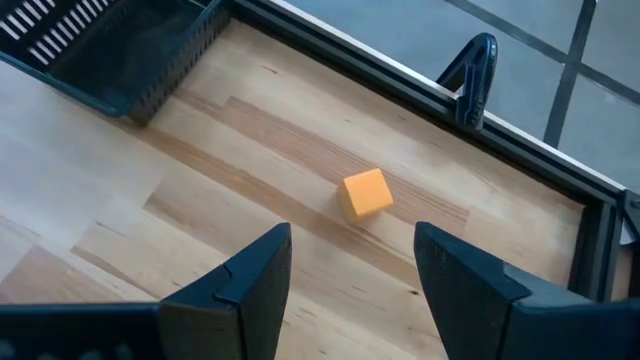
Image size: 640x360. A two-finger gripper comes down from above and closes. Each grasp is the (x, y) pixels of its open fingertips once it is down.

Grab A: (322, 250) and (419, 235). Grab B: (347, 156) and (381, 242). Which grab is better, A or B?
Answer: B

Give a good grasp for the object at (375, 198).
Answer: [[343, 155], [382, 244]]

